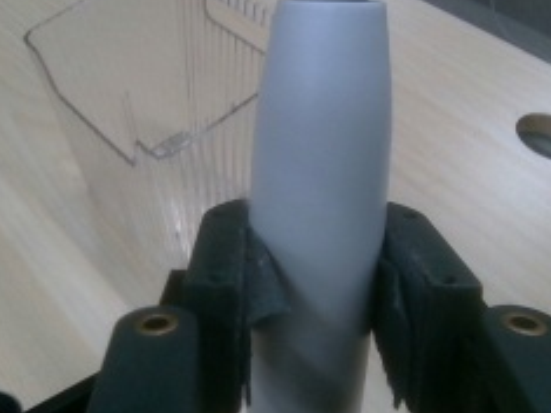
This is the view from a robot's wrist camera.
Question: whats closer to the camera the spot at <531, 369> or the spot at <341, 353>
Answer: spot at <531, 369>

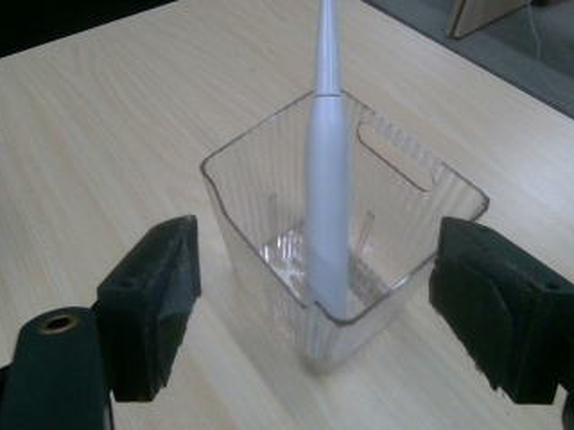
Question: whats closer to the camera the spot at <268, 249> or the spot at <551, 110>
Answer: spot at <268, 249>

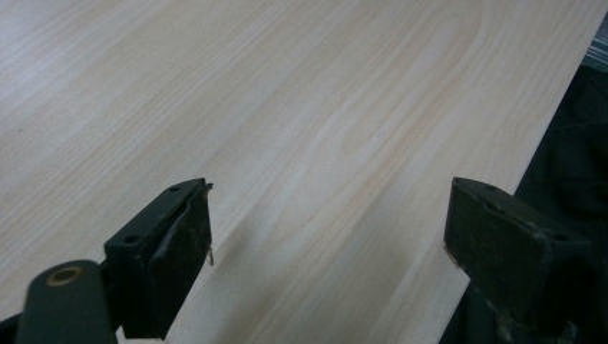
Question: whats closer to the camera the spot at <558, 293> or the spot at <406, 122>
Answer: spot at <558, 293>

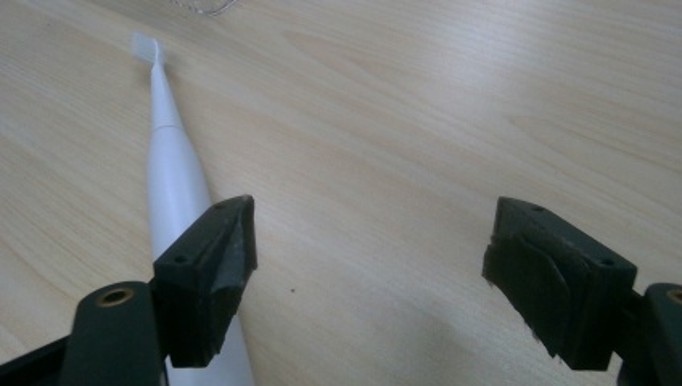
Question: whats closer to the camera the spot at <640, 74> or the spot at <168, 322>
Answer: spot at <168, 322>

